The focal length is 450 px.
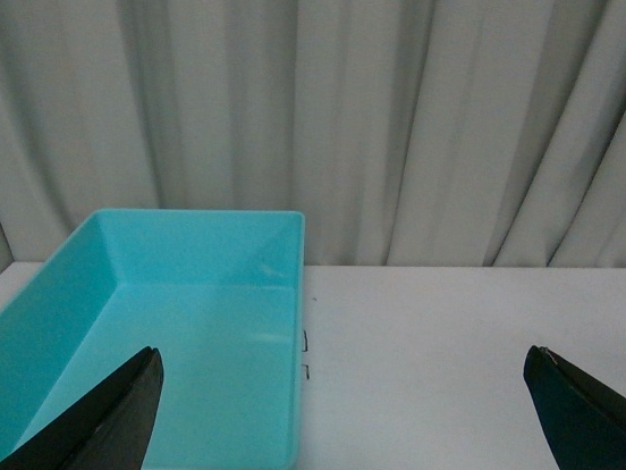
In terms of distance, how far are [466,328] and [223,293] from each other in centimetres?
28.5

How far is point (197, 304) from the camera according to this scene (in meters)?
0.53

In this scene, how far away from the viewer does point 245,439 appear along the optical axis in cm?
36.6

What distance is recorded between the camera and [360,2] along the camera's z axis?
0.44m

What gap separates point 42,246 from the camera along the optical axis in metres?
0.58

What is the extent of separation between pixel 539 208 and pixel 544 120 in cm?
10.8

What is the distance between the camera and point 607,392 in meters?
0.08

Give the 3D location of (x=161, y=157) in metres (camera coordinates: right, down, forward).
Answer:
(-0.179, -0.091, 0.531)

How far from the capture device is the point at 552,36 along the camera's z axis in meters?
0.47

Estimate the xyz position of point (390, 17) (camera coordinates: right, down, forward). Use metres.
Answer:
(0.075, -0.212, 0.452)

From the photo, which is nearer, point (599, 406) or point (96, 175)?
point (599, 406)

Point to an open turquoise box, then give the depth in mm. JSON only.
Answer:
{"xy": [69, 316], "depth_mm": 443}

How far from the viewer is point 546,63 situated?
1.595ft

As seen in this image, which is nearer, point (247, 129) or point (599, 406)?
point (599, 406)

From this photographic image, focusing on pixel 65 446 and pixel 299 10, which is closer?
pixel 65 446

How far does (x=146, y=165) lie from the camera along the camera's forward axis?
1.706ft

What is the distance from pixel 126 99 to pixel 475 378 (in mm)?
458

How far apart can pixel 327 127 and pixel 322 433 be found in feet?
1.03
